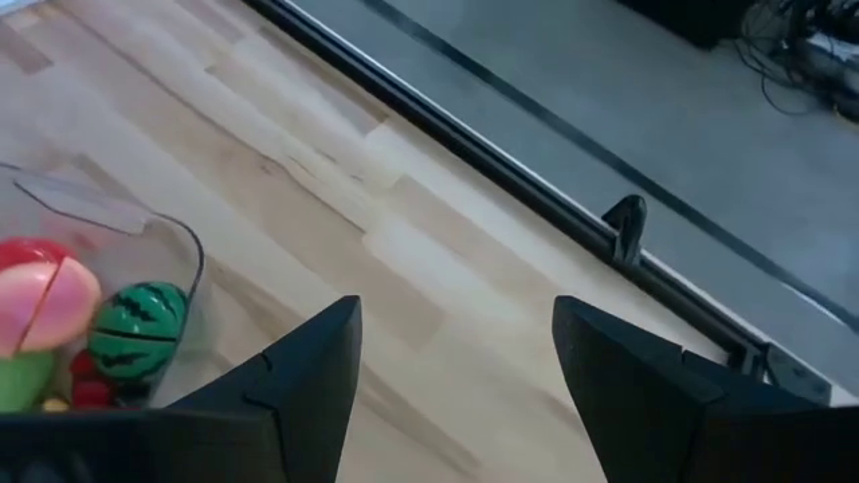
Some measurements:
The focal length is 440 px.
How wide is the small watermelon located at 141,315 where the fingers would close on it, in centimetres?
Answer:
~4.7 cm
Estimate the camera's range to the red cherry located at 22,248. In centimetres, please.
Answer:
~27.0 cm
